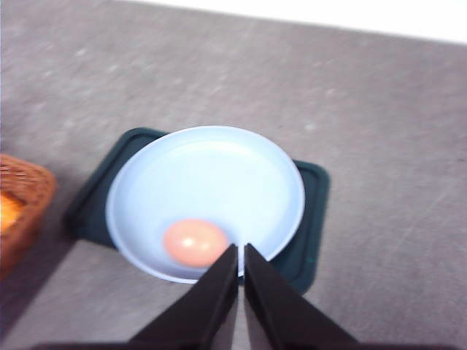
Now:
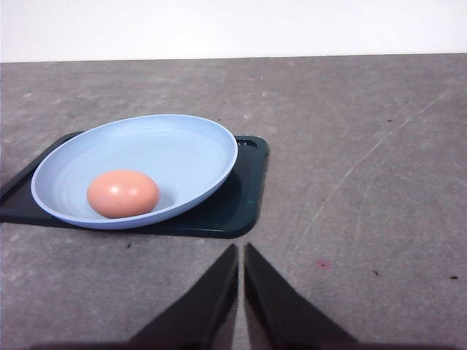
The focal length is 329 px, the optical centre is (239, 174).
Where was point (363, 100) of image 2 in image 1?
[436, 123]
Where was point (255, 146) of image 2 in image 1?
[316, 179]
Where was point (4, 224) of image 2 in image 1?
[84, 240]
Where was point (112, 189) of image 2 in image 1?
[188, 245]
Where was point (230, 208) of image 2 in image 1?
[290, 261]
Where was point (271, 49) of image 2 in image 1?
[342, 18]
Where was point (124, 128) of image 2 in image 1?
[188, 138]
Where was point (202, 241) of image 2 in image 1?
hidden
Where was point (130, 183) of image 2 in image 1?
[204, 239]
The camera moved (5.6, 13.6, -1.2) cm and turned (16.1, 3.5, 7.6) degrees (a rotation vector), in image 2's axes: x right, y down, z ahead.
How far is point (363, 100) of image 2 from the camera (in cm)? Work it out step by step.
Match in image 1: (436, 123)
Lens distortion: small
Corrected for the turn = (436, 123) rotated by (-16.1, -3.5, -7.6) degrees = (405, 193)
Shift in y = 193 - 100 = 93 px
Pixels from centre = 193 - 174 = 19 px
Depth = (focal length × move down - pixels from centre × move ahead) / shift = (329 × 13.6 - 19 × (-1.2)) / 93 = (4474.4 - (-22.8)) / 93 = 4497.2 / 93 = 48.4 cm
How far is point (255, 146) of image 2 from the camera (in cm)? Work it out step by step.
Match in image 1: (316, 179)
Lens distortion: small
Corrected for the turn = (316, 179) rotated by (-16.1, -3.5, -7.6) degrees = (304, 264)
Shift in y = 264 - 146 = 118 px
Pixels from centre = 264 - 174 = 90 px
Depth = (focal length × move down - pixels from centre × move ahead) / shift = (329 × 13.6 - 90 × (-1.2)) / 118 = (4474.4 - (-108)) / 118 = 4582.4 / 118 = 38.8 cm
